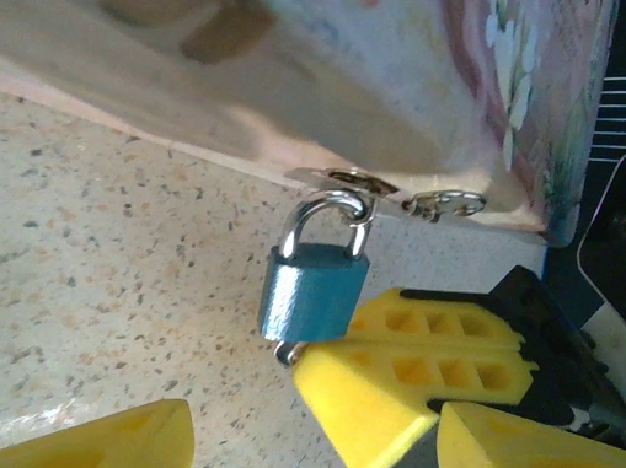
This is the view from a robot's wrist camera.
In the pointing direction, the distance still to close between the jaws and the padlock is 0.030 metres.
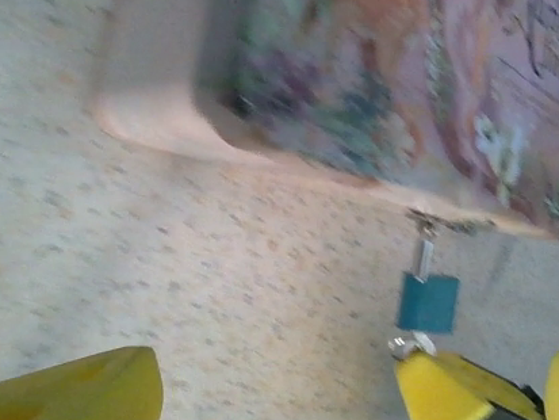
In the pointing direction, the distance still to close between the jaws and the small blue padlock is 0.103 metres.
